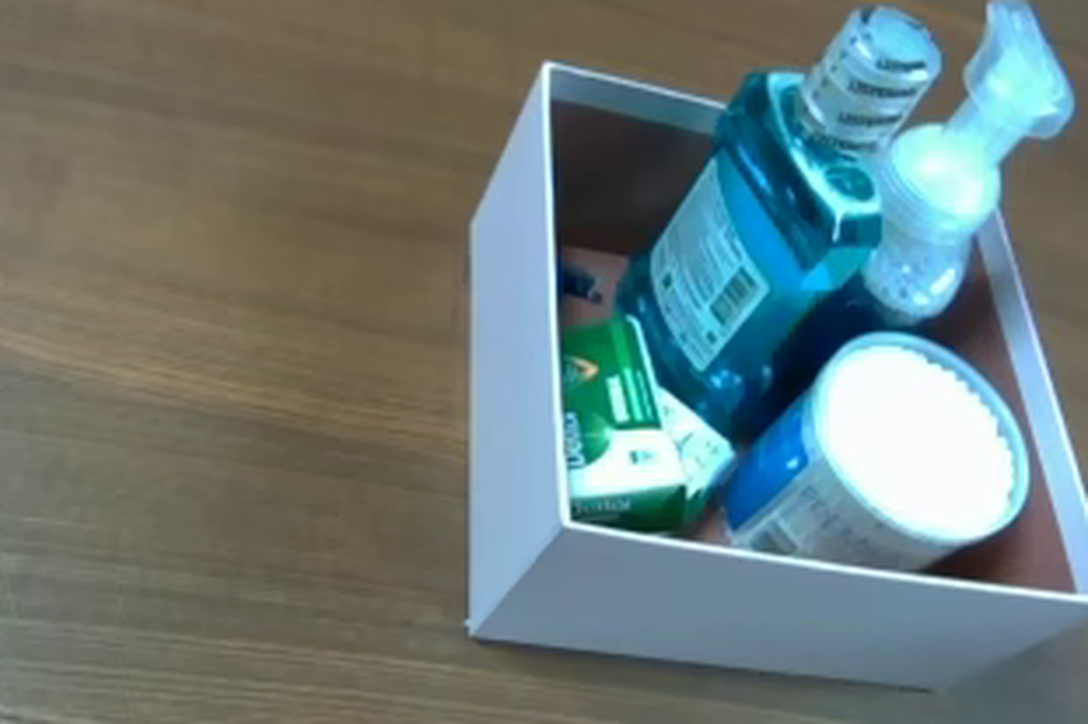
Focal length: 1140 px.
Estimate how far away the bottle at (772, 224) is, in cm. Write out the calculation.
Actual size ≈ 15.6 cm
Edges: (671, 394), (899, 12)
Size in the image = √((899 - 671)² + (394 - 12)²) = 445 px
Depth = focal length × actual size / size in the image = 1140 × 15.6 / 445 = 40.0 cm
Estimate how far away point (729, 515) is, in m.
0.431
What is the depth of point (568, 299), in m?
0.475
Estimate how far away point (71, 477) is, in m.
0.381
